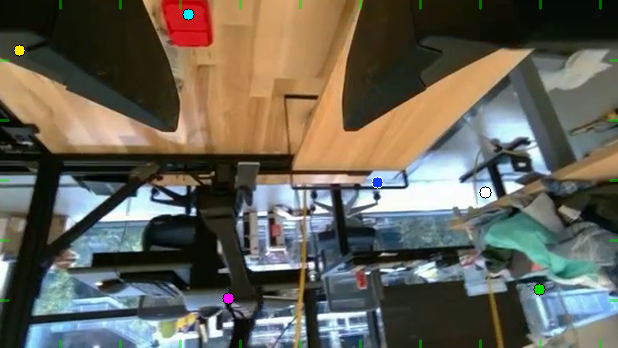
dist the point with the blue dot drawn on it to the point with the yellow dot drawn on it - 3.1 m.
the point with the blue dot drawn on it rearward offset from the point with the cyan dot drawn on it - 2.8 m.
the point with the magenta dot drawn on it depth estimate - 0.9 m.
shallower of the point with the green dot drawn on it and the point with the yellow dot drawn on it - The point with the yellow dot drawn on it.
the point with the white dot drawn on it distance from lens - 3.4 m.
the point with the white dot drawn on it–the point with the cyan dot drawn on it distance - 3.6 m.
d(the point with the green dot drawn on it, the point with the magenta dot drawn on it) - 3.8 m.
